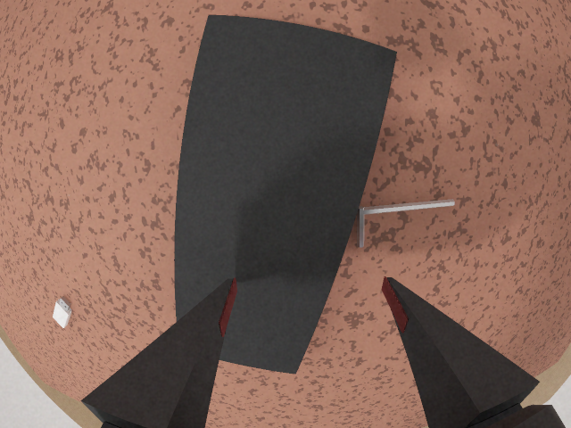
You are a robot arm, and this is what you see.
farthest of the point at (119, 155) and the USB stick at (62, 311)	the USB stick at (62, 311)
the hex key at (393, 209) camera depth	0.131 metres
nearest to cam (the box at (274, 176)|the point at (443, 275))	the box at (274, 176)
